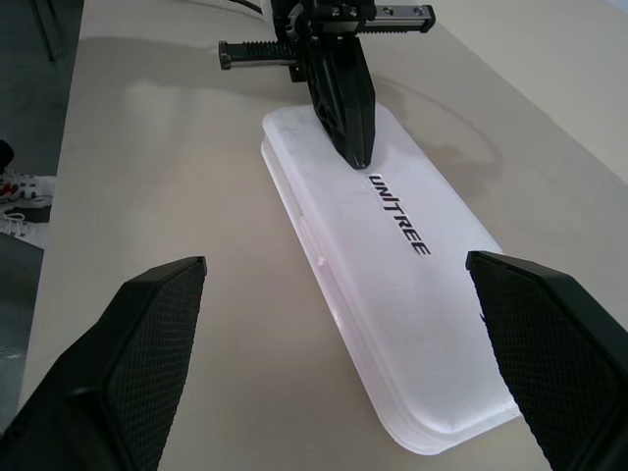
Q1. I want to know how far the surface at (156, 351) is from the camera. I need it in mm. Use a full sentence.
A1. The depth of the surface at (156, 351) is 70 mm.

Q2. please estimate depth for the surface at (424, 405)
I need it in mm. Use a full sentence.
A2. The camera is separated from the surface at (424, 405) by 140 mm.

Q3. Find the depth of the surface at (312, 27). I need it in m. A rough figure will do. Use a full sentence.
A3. Looking through the camera, the surface at (312, 27) is about 0.22 m away.

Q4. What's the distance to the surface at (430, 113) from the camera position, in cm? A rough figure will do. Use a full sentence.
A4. Along the camera's viewing axis, the surface at (430, 113) is 33 cm out.

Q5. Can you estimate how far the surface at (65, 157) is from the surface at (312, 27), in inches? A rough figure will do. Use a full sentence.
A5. The vector from the surface at (312, 27) to the surface at (65, 157) has a length of 7 in.

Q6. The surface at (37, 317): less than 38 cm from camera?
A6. Yes.

